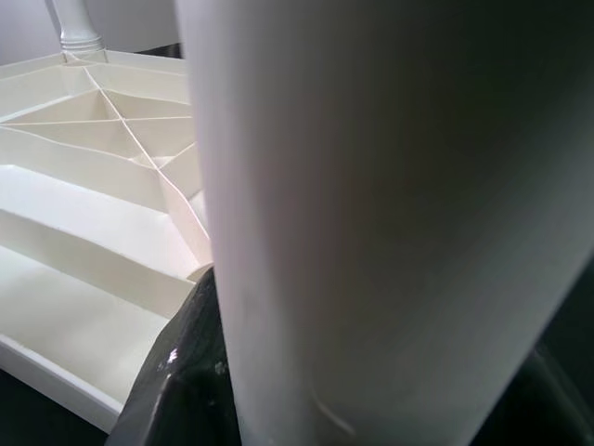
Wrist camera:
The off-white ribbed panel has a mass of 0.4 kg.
What's the camera depth reading for the surface at <188, 314> (cm)? Just the number.

6.5

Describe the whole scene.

A smooth, pale grey-white tapering cylinder fills much of the view, close to the camera. Behind it on the left is an off-white panel divided by raised ribs, with a slim post standing at its far corner. Shiny black shapes sit near the bottom, and the lower left is dark.

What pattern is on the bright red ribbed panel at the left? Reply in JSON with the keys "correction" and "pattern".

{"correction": "The ribbed panel at the left is off-white, not bright red.", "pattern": "none, it is plain"}

Estimate how far from the lens the gripped leg located at <389, 214> is. Report lengths in cm. Just the number.

4.8

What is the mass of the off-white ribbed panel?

The mass of the ribbed panel is 0.4 kg.

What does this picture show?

It shows a close-up of a smooth, pale, tapering cylinder in front of a ribbed off-white panel, with dark shapes around the bottom of the frame.

